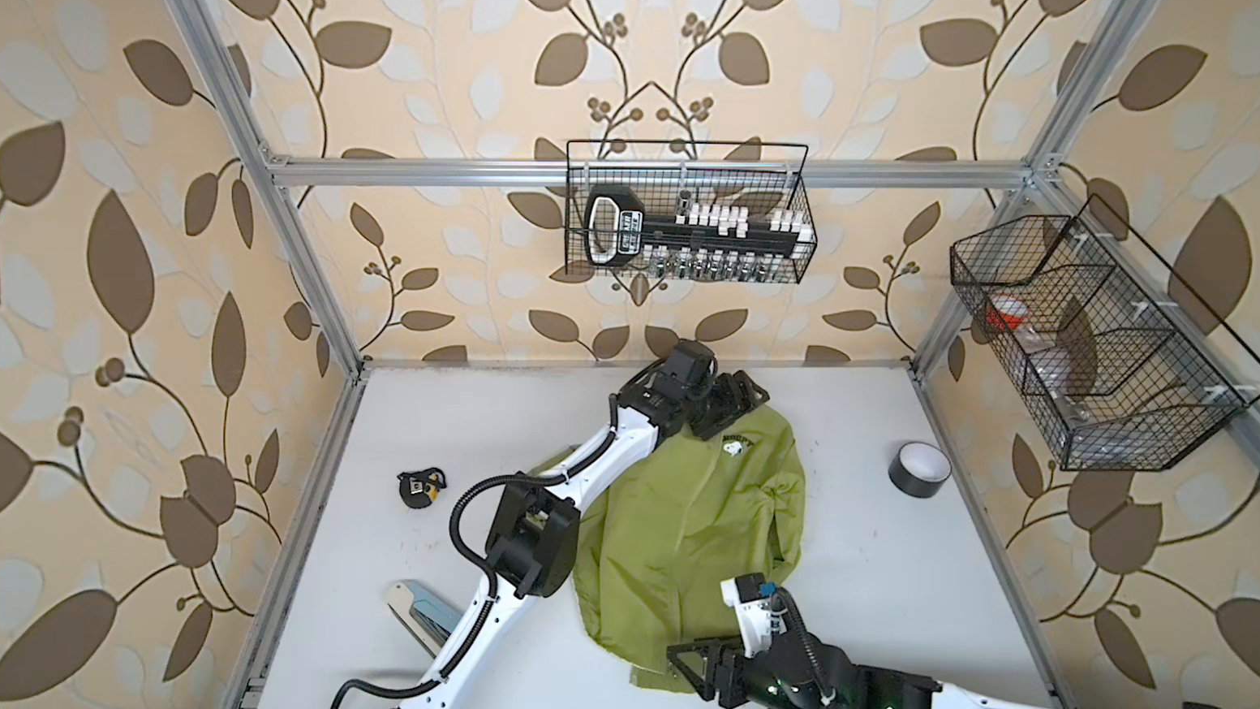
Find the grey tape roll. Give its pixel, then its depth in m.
(917, 469), 1.059 m
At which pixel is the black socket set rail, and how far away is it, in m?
(690, 240), 0.860 m
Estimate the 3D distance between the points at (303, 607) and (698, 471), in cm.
65.6
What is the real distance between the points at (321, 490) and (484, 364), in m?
0.396
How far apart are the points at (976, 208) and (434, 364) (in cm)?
103.5
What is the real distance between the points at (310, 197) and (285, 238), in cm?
8.1
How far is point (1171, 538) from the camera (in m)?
0.728
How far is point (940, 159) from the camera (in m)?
0.936
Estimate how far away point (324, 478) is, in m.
1.098
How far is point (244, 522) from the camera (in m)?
0.914
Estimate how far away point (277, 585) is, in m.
0.986
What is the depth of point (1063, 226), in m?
0.837
